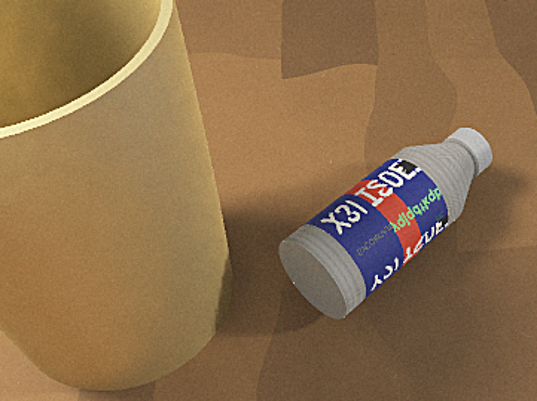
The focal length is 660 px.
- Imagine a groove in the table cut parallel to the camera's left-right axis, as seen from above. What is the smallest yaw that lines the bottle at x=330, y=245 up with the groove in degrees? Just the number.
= 41
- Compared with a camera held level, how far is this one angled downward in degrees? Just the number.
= 49
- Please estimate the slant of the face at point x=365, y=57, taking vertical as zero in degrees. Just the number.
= 90
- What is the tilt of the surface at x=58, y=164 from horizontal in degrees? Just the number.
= 90
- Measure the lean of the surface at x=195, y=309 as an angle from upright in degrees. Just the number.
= 2
